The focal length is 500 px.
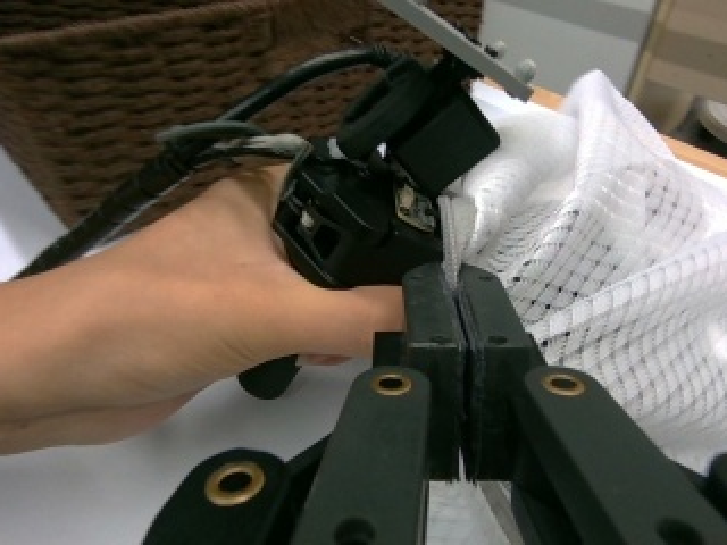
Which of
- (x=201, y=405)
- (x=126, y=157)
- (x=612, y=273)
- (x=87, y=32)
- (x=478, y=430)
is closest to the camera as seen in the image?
(x=478, y=430)

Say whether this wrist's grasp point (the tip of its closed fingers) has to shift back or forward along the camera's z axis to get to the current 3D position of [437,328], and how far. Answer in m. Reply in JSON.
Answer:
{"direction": "back", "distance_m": 0.026}

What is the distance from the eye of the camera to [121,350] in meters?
0.147

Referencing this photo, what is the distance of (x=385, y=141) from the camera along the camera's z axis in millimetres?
146

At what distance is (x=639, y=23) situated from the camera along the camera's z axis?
1.205 meters

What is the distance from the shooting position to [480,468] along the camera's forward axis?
0.079 meters

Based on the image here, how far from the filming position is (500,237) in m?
0.167

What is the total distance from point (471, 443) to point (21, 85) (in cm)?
28.2

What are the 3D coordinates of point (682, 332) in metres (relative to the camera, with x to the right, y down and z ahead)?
(0.099, 0.019, 0.145)

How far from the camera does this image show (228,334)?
15.0 cm

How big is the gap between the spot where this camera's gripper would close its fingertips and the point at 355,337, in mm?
45

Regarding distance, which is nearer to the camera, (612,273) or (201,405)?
(612,273)

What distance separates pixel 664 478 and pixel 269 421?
196mm

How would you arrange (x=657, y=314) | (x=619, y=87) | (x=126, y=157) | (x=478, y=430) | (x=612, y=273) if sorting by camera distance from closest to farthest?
(x=478, y=430) → (x=657, y=314) → (x=612, y=273) → (x=126, y=157) → (x=619, y=87)

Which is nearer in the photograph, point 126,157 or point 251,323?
point 251,323

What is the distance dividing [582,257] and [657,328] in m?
0.033

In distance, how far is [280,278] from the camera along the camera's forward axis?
15.6cm

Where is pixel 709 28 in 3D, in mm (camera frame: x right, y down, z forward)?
(837, -591, 1118)

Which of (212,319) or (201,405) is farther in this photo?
(201,405)

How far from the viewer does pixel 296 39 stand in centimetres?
33.5

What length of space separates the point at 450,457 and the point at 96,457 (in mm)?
191

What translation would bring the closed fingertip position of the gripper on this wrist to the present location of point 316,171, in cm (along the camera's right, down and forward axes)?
(-3.2, -3.8, 4.7)

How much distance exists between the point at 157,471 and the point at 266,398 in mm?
51

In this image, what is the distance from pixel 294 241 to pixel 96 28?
7.58 inches

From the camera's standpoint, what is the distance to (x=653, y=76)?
1254 mm

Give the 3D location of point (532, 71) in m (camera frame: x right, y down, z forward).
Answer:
(0.047, -0.056, 0.134)

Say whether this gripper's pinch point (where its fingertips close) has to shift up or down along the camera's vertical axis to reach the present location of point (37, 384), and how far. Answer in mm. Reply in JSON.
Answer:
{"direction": "down", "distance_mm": 26}
